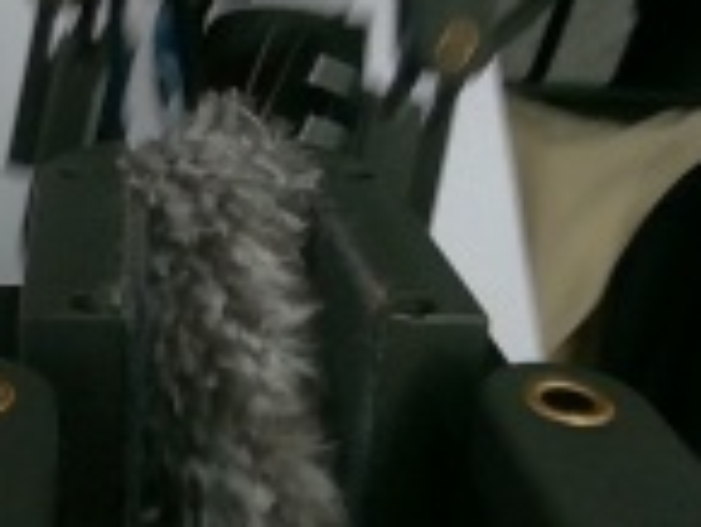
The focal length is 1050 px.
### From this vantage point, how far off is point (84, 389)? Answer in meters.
0.076

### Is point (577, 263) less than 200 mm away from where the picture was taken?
no

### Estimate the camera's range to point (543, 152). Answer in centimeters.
43.2

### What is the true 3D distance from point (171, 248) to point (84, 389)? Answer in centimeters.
1.7

